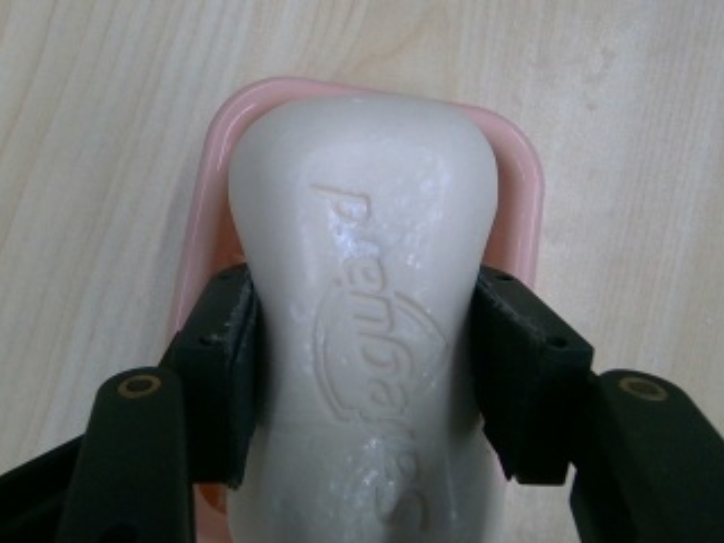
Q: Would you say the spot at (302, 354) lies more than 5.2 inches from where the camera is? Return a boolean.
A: False
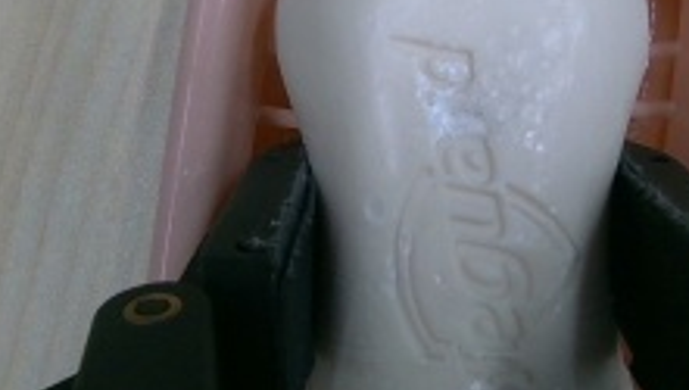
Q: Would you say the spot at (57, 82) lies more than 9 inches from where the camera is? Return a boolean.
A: False
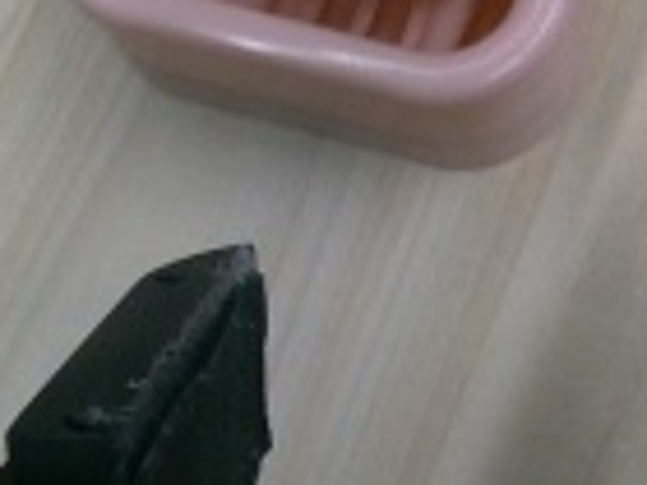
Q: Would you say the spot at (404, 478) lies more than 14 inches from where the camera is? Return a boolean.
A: False
